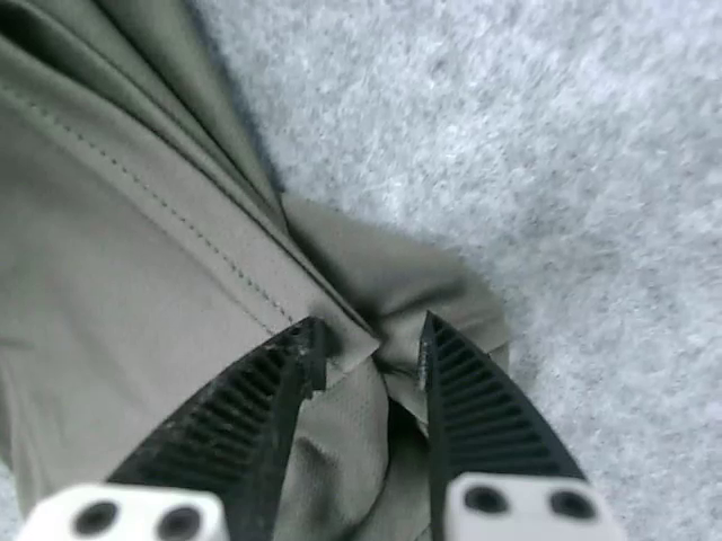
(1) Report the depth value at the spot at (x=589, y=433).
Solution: 176mm.
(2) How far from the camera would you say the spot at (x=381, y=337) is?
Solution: 147mm.
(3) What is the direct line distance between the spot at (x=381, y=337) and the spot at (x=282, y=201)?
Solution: 48mm.
